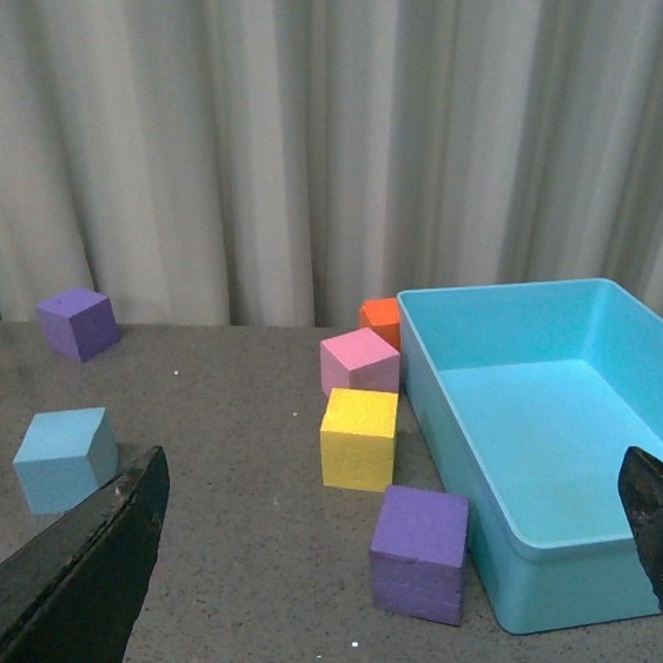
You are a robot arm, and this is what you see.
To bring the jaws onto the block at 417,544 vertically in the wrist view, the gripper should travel 220 mm down.
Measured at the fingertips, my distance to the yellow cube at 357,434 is 343 mm.
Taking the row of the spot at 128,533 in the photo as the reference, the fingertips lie above it.
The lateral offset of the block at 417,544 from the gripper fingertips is 43 mm right.
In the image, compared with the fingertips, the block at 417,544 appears lower.
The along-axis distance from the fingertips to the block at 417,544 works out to 162 mm.
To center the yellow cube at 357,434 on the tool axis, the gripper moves 6 mm right and 216 mm down.
